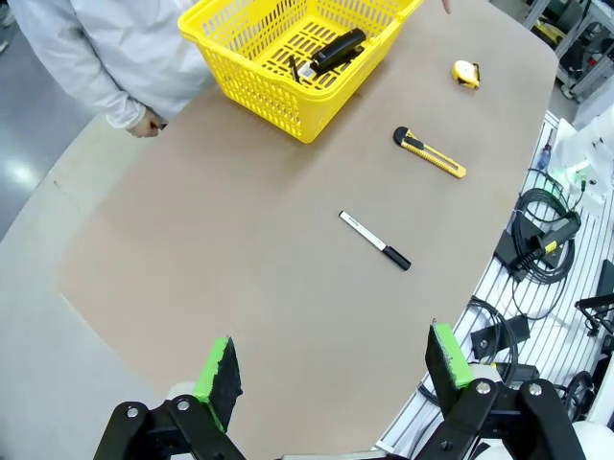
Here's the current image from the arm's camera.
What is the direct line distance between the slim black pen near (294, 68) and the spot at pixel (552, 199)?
69.7 centimetres.
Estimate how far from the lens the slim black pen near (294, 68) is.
59.6 centimetres.
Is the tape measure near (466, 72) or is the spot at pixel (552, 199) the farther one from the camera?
The spot at pixel (552, 199).
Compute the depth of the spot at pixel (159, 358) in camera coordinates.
47.3 centimetres.
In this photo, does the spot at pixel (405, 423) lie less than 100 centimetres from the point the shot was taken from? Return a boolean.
True
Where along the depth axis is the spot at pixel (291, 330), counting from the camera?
49.5 centimetres.
